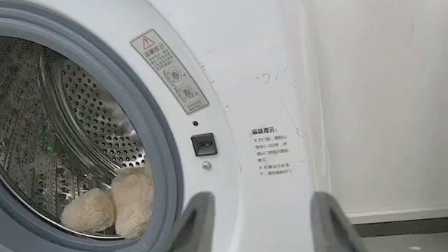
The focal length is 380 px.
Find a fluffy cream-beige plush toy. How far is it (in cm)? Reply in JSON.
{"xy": [86, 217], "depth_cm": 58.2}
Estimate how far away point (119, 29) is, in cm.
33.6
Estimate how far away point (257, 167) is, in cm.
35.3
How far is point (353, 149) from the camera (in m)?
0.867
